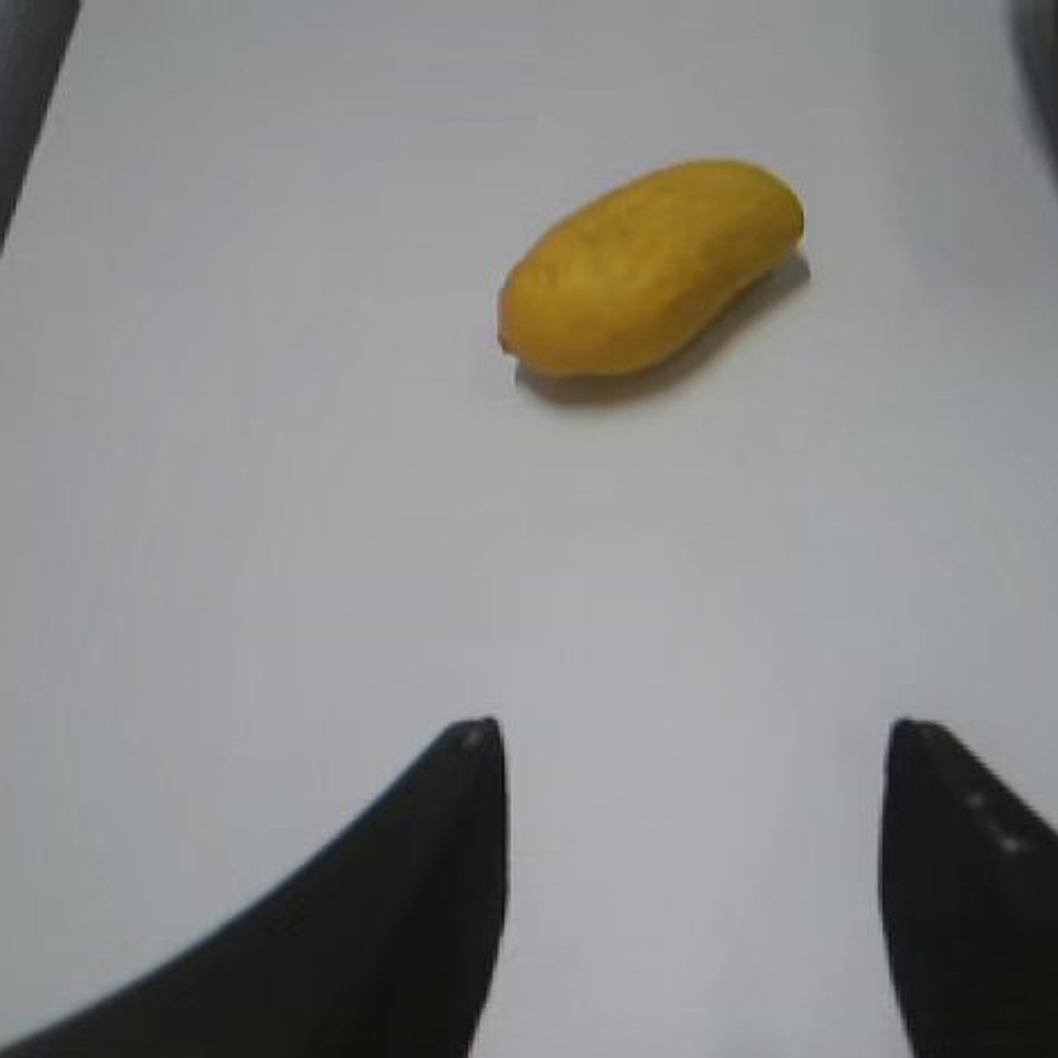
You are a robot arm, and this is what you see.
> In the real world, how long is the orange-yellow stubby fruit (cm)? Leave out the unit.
10.8
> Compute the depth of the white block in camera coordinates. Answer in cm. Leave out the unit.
no white block in this image
